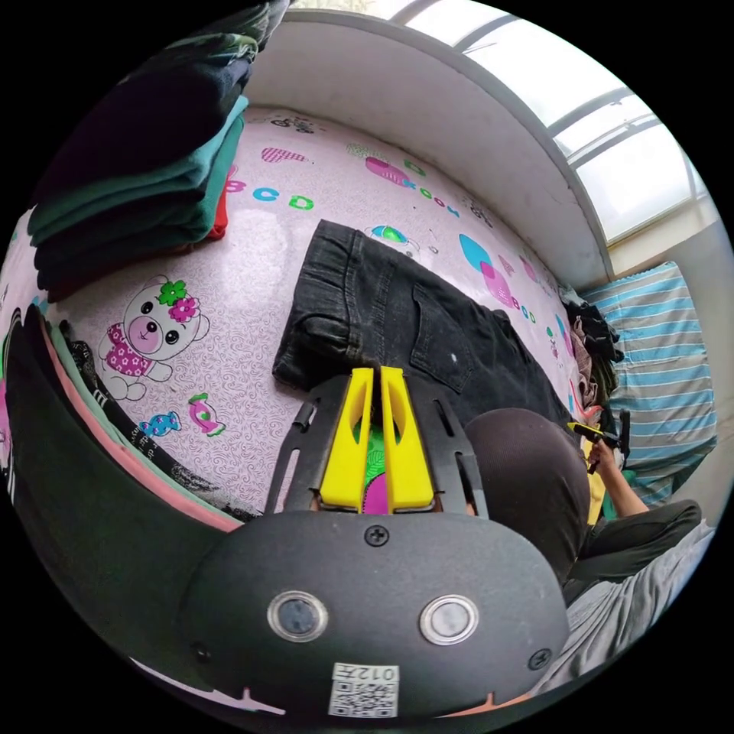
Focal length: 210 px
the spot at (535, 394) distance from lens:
52.7 centimetres
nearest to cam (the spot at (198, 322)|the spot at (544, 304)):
The spot at (198, 322)
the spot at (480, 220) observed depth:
73.7 centimetres
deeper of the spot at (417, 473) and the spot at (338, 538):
The spot at (417, 473)
